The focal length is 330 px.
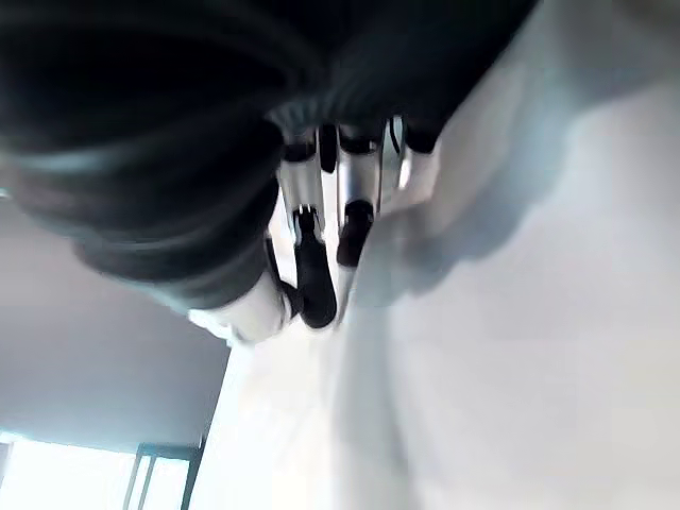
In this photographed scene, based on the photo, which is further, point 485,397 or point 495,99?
point 495,99

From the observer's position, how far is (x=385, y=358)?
11.2 centimetres

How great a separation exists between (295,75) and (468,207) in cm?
7.2

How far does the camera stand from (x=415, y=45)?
0.08m

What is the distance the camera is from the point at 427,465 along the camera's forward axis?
0.10 metres

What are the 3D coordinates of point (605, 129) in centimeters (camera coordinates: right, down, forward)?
(6.3, -3.2, 7.5)

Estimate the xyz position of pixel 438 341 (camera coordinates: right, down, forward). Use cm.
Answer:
(3.4, 2.1, 9.8)

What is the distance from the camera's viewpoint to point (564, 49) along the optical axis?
93 mm

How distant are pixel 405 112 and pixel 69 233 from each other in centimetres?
10.2

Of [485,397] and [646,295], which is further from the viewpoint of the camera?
[485,397]

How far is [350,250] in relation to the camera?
14.4 centimetres

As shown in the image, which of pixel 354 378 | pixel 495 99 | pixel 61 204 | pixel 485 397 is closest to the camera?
pixel 61 204

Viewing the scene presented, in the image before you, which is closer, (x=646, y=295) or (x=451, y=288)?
(x=646, y=295)

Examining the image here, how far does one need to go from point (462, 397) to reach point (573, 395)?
0.03 m

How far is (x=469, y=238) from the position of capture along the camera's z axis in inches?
3.87

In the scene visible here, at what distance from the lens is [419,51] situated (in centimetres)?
8.8

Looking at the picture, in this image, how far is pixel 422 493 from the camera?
4.06 inches

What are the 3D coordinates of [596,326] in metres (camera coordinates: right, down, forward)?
(0.056, 0.011, 0.069)

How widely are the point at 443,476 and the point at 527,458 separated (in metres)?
0.03

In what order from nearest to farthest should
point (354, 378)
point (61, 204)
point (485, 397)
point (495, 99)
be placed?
1. point (61, 204)
2. point (485, 397)
3. point (495, 99)
4. point (354, 378)

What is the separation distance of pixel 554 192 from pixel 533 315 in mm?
30

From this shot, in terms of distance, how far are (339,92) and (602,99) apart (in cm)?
6.0

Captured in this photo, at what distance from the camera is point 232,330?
0.355 ft
